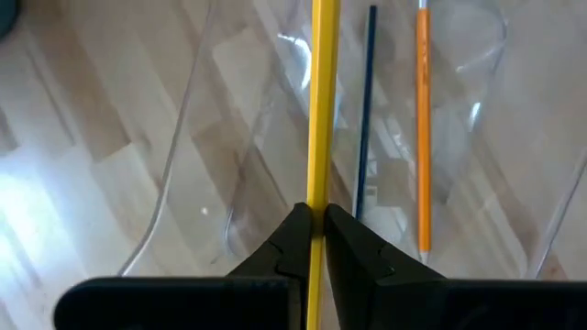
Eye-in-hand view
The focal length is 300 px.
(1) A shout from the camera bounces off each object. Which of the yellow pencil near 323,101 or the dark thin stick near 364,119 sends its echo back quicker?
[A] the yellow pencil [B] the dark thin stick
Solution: A
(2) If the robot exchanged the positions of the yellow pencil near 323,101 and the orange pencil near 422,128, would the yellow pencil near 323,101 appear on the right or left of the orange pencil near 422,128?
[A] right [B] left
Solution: A
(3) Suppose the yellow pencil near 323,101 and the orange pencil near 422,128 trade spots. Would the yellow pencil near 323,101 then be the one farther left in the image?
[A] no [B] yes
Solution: A
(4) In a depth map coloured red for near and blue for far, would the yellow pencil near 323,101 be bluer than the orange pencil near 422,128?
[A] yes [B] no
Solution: B
